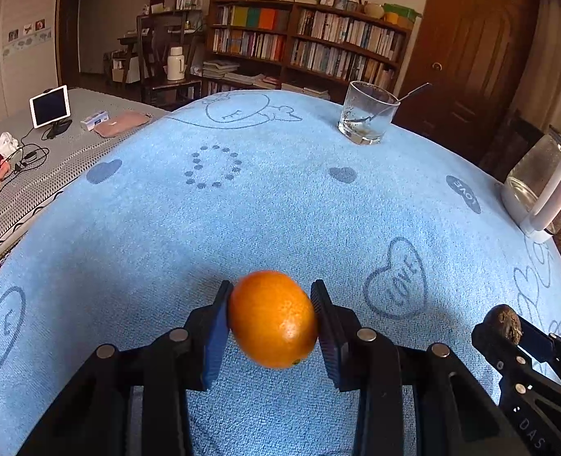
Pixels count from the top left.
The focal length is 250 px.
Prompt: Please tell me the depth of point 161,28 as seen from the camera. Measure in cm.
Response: 128.1 centimetres.

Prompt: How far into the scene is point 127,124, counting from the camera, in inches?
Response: 34.9 inches.

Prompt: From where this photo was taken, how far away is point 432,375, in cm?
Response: 5.4 centimetres.

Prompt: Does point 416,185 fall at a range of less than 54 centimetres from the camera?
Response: Yes.

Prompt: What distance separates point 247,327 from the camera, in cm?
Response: 9.0 centimetres.

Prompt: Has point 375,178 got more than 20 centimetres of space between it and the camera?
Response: Yes.

